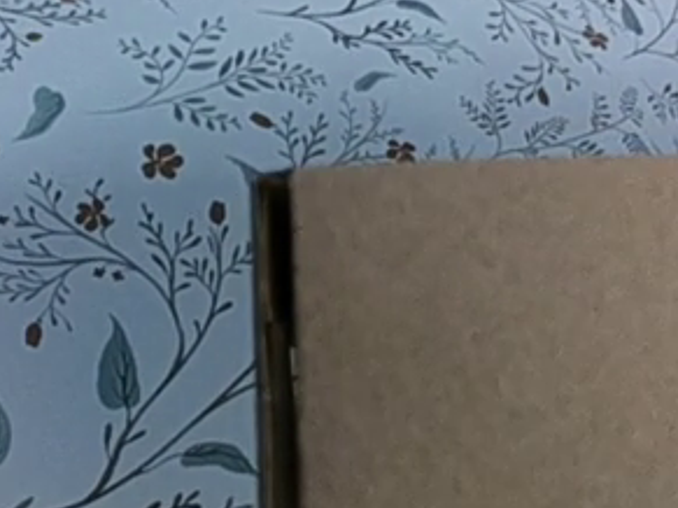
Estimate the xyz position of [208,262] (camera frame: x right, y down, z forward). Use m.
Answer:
(-0.047, 0.003, 0.282)

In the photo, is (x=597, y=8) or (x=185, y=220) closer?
(x=185, y=220)

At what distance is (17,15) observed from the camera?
0.299m

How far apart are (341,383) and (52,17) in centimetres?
29.5

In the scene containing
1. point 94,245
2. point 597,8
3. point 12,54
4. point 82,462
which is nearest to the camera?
point 82,462

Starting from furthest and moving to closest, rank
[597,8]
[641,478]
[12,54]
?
[597,8] → [12,54] → [641,478]

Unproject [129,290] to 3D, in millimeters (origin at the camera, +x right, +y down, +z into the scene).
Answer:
(-72, 13, 266)

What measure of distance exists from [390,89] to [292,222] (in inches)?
11.83

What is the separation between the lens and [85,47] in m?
0.304

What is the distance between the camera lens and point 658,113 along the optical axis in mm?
430

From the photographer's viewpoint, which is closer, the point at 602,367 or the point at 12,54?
the point at 602,367

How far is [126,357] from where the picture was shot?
10.02 inches

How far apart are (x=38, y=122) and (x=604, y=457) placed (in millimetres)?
272

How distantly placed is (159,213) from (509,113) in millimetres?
184

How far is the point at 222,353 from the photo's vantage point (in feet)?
0.880

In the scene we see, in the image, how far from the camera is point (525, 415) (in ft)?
0.176

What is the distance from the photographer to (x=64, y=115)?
0.941 feet

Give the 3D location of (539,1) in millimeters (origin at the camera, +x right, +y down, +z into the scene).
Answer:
(117, -146, 437)

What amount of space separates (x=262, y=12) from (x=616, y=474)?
1.075ft

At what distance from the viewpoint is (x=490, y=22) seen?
0.409 meters

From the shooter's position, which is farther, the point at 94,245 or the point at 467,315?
the point at 94,245

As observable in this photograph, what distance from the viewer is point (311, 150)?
322mm
